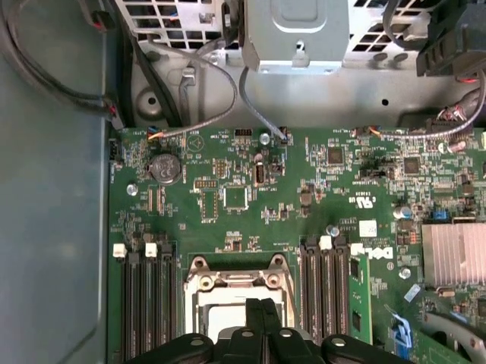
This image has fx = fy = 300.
- What gripper opening do I need for the round silver coin battery?
1) 3.6 centimetres
2) 2.3 centimetres
- 2
- how far is it the round silver coin battery @ (x=165, y=169) to the green motherboard @ (x=250, y=189)
1) 6.1 centimetres
2) 13.2 centimetres
- 1
- Along the viewing direction, how far away is the finned silver heatsink?
1) 9.9 centimetres
2) 20.8 centimetres
- 2
